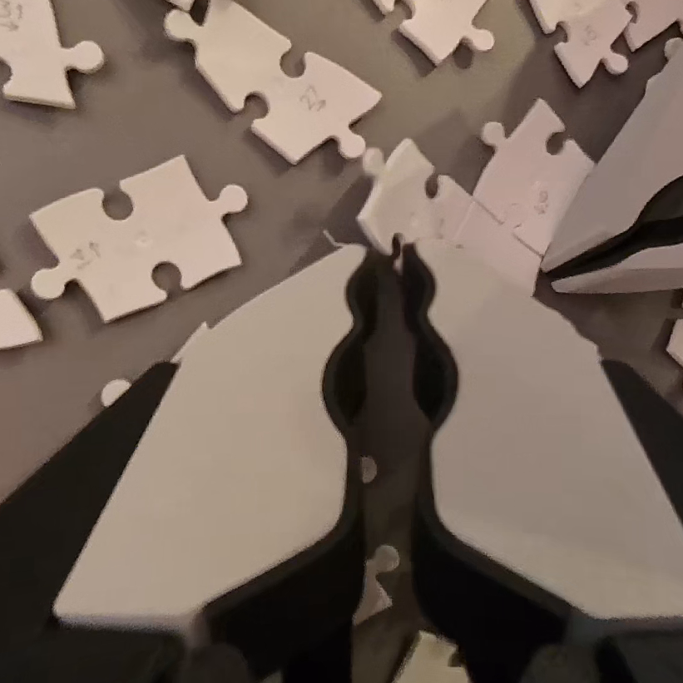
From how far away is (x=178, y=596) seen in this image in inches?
2.66

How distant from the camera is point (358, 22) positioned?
0.147 meters

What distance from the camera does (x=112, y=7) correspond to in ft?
0.427

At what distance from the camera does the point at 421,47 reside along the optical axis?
0.494 feet

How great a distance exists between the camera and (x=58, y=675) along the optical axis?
0.062m
